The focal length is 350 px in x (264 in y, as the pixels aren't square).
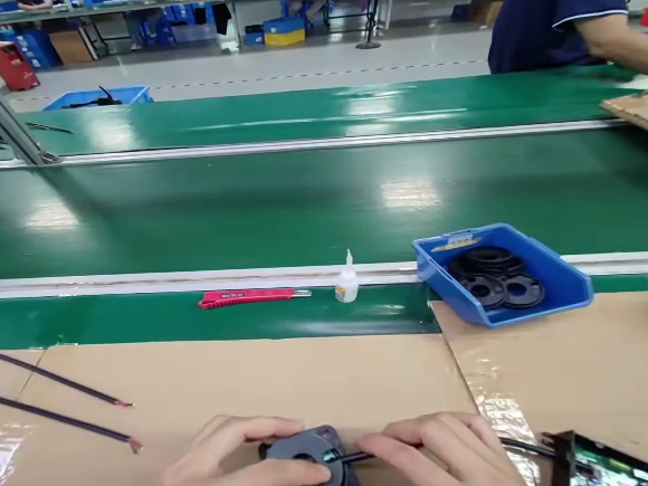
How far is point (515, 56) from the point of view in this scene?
44.21 inches

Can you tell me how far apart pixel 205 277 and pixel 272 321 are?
0.12m

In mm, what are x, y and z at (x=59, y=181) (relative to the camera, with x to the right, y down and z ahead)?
(-610, -190, 735)

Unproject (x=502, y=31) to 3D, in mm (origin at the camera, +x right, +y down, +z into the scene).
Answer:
(506, -814, 1109)

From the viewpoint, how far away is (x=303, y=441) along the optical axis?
0.24 meters

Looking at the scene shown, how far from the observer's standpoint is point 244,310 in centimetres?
40.5

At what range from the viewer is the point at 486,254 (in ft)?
1.43

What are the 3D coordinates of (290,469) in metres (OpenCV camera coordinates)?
(-0.020, 0.170, 0.200)

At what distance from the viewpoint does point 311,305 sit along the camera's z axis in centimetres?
41.6

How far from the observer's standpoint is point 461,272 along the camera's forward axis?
1.377 feet

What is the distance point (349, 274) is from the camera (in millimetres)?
382

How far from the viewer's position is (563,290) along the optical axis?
0.39 m

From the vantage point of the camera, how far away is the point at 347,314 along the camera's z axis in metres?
0.41
